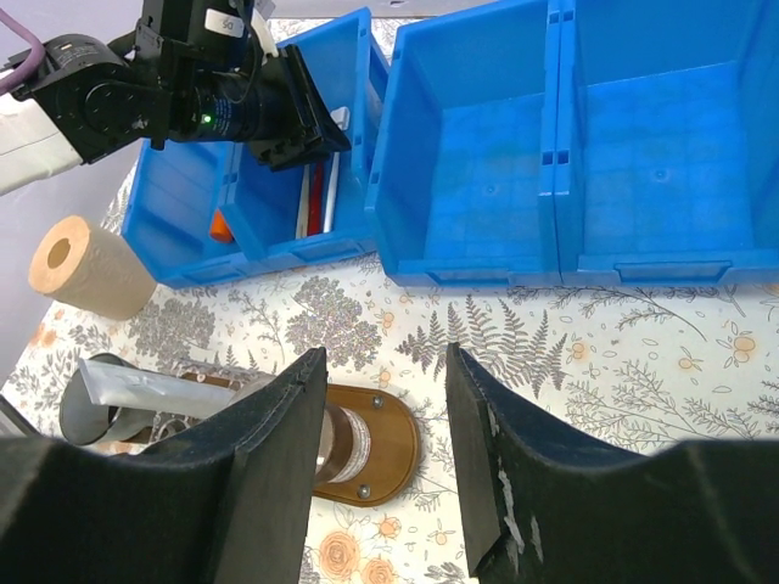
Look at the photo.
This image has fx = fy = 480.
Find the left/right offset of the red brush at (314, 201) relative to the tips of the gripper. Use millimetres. Roughly 89 millimetres to the left for the red brush at (314, 201).
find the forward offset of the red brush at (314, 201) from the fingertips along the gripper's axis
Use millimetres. 368 millimetres.
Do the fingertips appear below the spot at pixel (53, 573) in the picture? No.
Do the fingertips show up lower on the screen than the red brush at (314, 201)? Yes.
